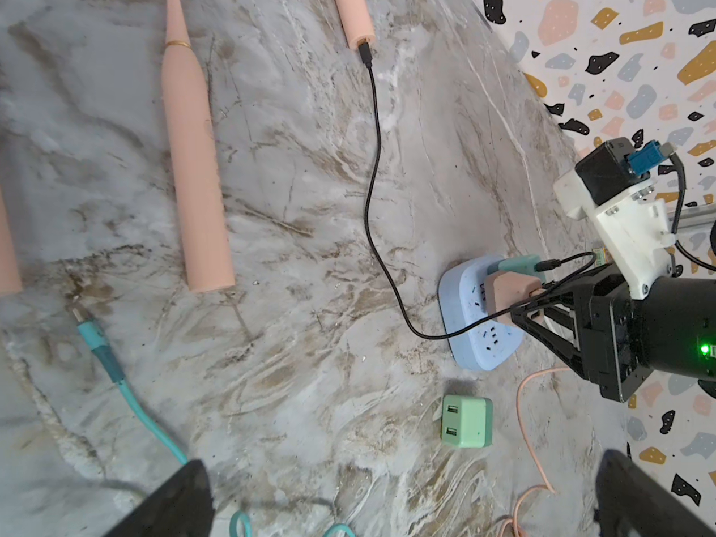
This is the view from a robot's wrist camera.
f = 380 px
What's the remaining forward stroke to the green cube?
184 millimeters

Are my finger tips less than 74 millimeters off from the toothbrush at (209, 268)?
No

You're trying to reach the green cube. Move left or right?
Right

